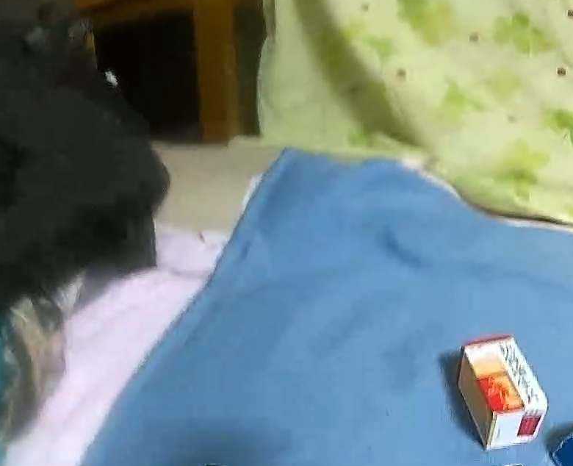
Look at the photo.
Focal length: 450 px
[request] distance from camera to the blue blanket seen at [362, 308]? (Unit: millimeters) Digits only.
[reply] 471
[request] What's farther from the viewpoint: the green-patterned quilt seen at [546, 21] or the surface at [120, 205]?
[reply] green-patterned quilt seen at [546, 21]
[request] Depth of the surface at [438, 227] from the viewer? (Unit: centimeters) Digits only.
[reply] 60.1
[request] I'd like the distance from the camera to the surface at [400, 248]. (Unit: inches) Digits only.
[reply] 22.7
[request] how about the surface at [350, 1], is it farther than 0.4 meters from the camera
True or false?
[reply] true
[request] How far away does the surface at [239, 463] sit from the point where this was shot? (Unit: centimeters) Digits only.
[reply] 30.4
